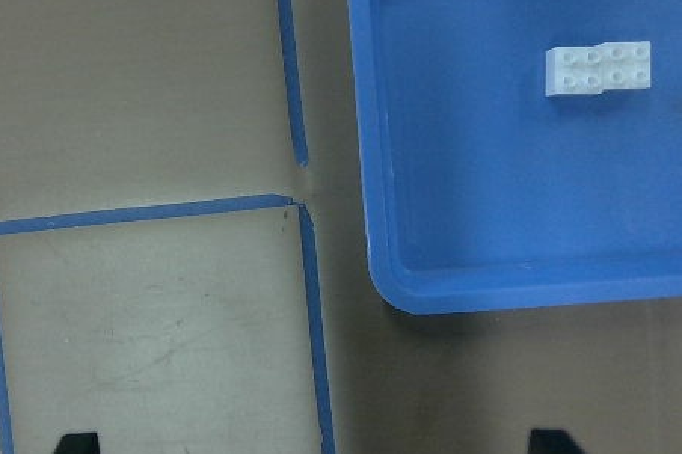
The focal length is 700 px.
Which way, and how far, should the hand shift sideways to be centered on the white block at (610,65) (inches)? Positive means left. -8.7
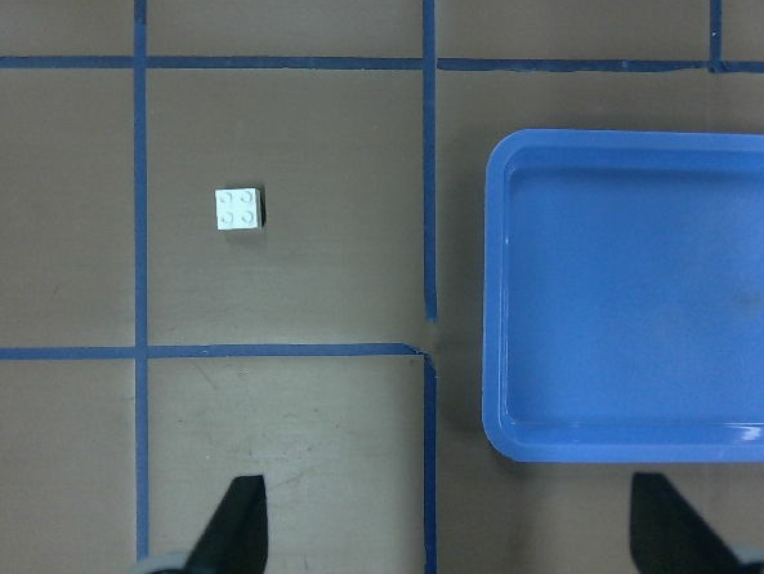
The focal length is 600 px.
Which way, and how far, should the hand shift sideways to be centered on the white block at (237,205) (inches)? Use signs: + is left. +6.0
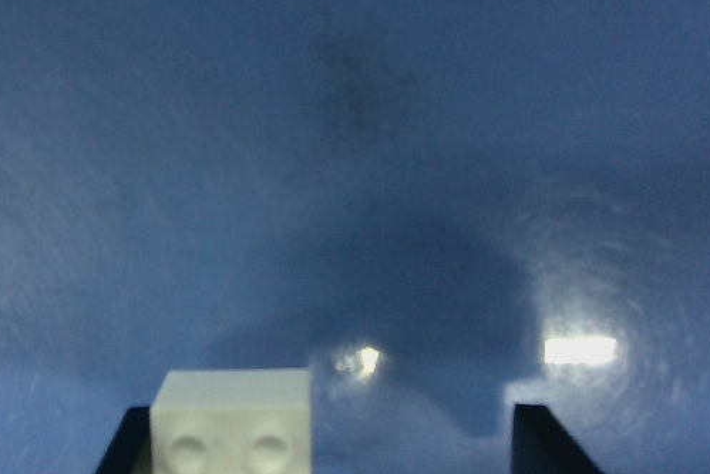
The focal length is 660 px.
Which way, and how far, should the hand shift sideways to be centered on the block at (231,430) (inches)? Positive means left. +0.9
